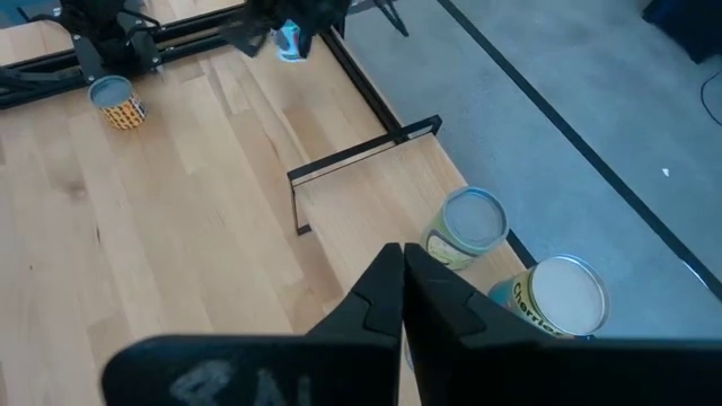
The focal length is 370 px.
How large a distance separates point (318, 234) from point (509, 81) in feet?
6.12

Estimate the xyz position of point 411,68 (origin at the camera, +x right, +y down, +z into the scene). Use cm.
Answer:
(27.3, -69.4, 190.5)

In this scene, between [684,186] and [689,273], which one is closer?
[689,273]

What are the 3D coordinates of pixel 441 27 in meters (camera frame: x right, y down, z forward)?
(0.472, -0.989, 2.073)

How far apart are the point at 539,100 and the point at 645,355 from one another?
2137mm

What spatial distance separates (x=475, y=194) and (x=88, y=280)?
20.53 inches

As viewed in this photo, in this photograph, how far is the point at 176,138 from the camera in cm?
61.2

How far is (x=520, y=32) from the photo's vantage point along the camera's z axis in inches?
83.16

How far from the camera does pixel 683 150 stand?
71.88 inches

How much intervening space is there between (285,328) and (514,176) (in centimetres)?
145.0

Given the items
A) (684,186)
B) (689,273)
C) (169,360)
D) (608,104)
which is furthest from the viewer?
(608,104)

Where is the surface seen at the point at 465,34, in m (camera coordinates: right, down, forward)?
(0.604, -0.945, 2.061)

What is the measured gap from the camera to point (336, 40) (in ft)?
2.40

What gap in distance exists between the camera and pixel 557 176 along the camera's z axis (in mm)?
1687

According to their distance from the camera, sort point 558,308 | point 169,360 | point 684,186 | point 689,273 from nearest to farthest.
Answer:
point 169,360
point 558,308
point 689,273
point 684,186

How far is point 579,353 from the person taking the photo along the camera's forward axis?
33mm

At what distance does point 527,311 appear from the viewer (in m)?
0.31

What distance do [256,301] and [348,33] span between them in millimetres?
1805

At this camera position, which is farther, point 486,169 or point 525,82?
point 525,82

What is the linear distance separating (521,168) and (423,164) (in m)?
1.41

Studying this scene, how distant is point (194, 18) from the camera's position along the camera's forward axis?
713mm

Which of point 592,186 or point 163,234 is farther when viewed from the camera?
point 592,186

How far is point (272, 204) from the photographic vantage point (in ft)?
1.89
